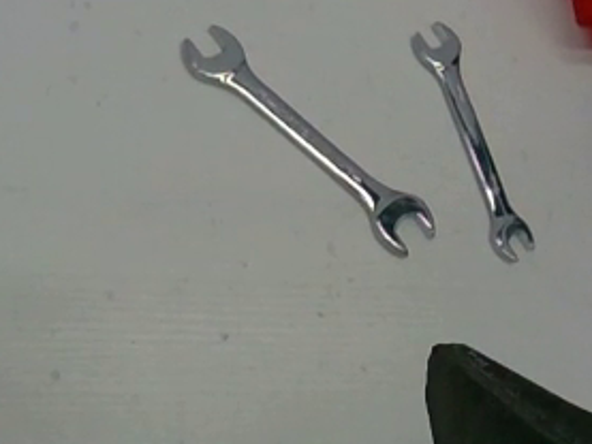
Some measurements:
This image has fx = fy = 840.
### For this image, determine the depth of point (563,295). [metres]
0.49 meters

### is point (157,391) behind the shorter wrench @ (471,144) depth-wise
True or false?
false

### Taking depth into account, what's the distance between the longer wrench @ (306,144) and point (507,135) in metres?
0.13 meters

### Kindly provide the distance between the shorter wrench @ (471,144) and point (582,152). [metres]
0.08 meters

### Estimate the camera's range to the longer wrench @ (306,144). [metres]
0.46 meters

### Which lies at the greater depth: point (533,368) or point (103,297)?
point (533,368)

